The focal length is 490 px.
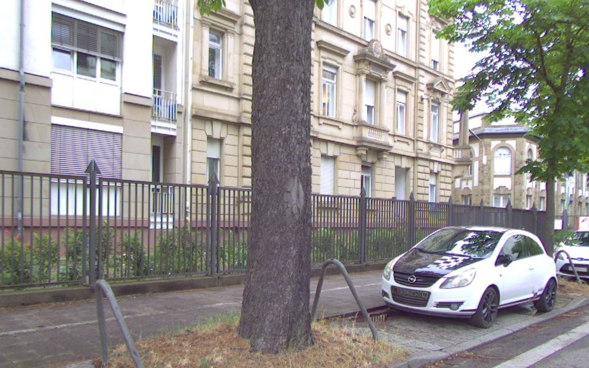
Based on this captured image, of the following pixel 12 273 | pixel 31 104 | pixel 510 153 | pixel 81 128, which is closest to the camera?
pixel 12 273

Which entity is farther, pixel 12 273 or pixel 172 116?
pixel 172 116

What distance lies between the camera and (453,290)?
23.7 feet

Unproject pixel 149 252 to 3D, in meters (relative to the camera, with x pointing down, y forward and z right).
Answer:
(1.45, 10.67, -3.22)

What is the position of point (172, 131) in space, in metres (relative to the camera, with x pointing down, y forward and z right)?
(-1.64, 16.02, -3.99)

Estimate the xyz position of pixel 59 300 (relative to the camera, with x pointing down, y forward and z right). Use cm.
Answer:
(172, 729, -365)

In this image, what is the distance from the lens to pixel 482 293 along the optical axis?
24.0ft

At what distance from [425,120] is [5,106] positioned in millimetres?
21372

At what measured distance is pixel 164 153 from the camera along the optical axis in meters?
16.5

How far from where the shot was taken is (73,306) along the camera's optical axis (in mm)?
7011

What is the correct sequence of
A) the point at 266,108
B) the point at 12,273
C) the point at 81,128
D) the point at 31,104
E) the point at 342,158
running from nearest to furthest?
the point at 266,108, the point at 12,273, the point at 31,104, the point at 81,128, the point at 342,158

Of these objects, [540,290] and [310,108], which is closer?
[310,108]

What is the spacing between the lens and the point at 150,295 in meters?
8.23

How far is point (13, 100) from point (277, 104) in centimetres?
1043

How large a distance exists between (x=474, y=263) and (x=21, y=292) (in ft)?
22.1

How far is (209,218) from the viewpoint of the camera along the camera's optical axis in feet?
31.9

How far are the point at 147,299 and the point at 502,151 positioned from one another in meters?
36.7

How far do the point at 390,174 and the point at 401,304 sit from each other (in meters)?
18.2

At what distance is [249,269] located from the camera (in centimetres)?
509

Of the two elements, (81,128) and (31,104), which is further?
(81,128)

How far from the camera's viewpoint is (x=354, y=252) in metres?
13.8

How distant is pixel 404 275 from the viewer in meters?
7.62

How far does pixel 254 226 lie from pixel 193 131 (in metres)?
12.2
